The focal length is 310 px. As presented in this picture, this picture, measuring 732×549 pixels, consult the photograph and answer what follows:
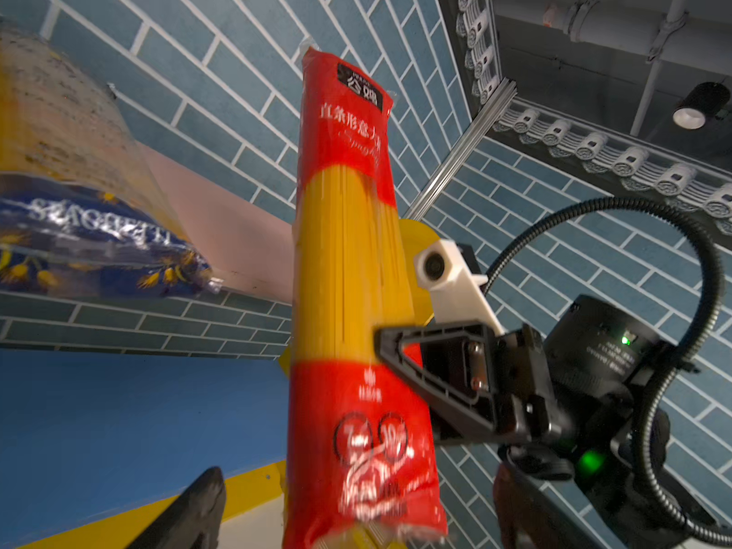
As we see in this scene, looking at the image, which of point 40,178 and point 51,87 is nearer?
point 40,178

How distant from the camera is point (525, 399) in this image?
0.503 ft

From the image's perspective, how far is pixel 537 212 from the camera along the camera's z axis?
71.8cm

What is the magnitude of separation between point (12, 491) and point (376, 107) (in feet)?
1.372

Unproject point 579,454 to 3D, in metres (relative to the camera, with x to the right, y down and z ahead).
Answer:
(0.153, 0.121, 0.216)

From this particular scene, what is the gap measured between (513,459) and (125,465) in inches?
14.94

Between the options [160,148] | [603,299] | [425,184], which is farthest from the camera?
[425,184]

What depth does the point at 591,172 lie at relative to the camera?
0.682m

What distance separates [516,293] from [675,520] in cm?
55.2

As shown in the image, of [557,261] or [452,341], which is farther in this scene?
[557,261]

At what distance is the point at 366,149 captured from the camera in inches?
8.39

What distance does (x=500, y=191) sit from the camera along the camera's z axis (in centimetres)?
77.5

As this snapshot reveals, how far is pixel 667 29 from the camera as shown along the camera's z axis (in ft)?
5.593

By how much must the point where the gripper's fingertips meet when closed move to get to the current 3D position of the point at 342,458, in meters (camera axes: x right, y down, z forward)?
(-0.006, 0.012, 0.030)

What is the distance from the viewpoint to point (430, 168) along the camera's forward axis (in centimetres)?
82.3

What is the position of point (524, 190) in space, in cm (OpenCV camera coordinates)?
(36.8, -18.0, 74.6)

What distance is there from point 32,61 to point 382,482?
0.955 ft

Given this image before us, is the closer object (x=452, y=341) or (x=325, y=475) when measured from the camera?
(x=325, y=475)

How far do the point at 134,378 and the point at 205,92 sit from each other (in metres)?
0.364

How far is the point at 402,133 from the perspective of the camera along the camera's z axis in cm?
68.9

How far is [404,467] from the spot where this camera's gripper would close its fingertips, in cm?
5.5

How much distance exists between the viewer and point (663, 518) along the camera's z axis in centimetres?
18.0

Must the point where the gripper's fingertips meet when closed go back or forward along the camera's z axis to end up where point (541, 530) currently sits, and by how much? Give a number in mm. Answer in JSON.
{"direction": "back", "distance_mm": 24}

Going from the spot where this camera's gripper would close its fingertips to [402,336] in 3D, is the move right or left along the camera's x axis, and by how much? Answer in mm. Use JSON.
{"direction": "right", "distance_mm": 23}

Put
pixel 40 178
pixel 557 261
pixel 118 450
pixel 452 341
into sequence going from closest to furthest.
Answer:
pixel 40 178, pixel 452 341, pixel 118 450, pixel 557 261

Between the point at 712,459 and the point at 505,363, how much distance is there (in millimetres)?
629

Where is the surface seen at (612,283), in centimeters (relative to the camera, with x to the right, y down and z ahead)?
(48.0, 2.0, 61.6)
